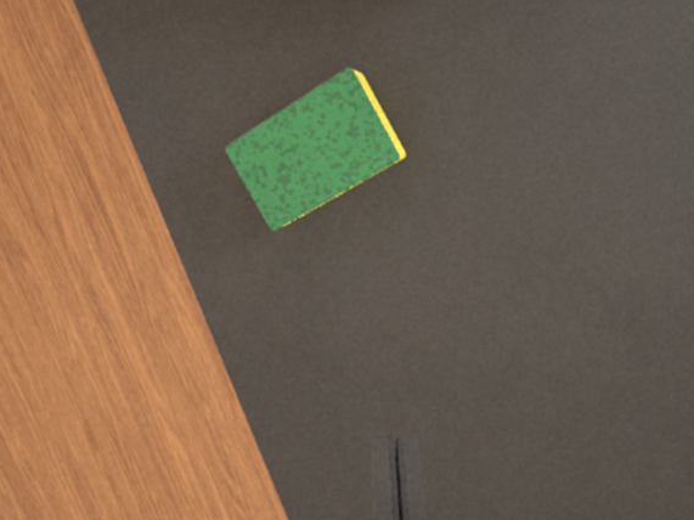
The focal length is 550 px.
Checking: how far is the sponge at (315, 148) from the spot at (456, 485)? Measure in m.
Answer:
About 0.245 metres
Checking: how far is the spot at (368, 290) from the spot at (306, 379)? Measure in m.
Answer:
About 0.080 metres
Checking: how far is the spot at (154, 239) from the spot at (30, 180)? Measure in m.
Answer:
About 0.334 metres
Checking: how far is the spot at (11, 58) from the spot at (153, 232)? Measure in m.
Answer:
About 0.496 metres
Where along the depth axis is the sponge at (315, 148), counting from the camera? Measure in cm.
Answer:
About 31.4 centimetres
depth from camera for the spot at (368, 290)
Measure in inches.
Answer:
About 14.2 inches
